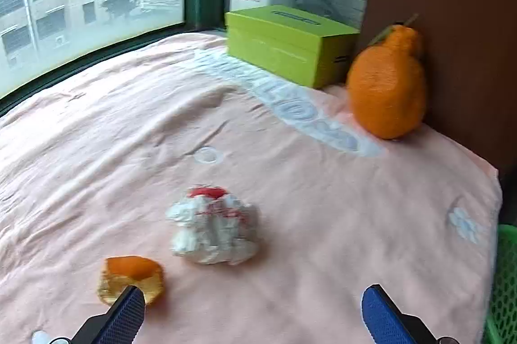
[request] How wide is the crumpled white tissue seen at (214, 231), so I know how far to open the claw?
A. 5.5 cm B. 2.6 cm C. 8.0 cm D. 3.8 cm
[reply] A
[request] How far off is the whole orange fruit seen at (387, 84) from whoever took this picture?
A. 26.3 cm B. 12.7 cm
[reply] A
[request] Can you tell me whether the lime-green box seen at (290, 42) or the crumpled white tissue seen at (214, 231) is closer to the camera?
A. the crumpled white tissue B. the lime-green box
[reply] A
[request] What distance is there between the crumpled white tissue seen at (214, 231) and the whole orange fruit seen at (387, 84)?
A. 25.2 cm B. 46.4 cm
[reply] A
